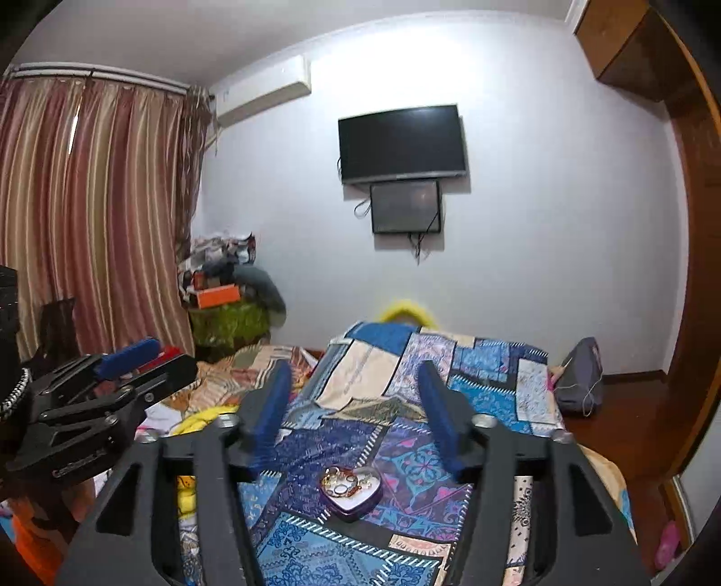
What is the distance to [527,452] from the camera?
0.067m

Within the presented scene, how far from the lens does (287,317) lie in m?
2.018

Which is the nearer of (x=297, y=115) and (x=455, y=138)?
(x=455, y=138)

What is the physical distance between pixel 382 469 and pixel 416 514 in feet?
0.362

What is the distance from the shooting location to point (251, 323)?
183.1 cm

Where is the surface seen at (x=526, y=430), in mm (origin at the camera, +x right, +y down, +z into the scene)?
(436, 330, 537)

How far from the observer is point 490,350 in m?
0.856

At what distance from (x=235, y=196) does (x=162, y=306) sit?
1.007m

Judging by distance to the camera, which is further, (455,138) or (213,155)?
(213,155)

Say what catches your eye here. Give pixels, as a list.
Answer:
- yellow cloth (198, 424)

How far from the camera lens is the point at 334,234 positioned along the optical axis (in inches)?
68.54

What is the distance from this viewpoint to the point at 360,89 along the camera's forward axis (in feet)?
4.718

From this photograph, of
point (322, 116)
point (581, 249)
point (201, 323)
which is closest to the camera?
point (581, 249)

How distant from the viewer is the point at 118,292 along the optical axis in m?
1.375

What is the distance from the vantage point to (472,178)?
1.352 m

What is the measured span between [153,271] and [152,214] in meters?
0.416

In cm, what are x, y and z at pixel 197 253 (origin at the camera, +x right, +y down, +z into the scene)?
(-109.2, -31.6, 174.2)

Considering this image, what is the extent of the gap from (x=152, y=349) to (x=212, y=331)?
1.719 m
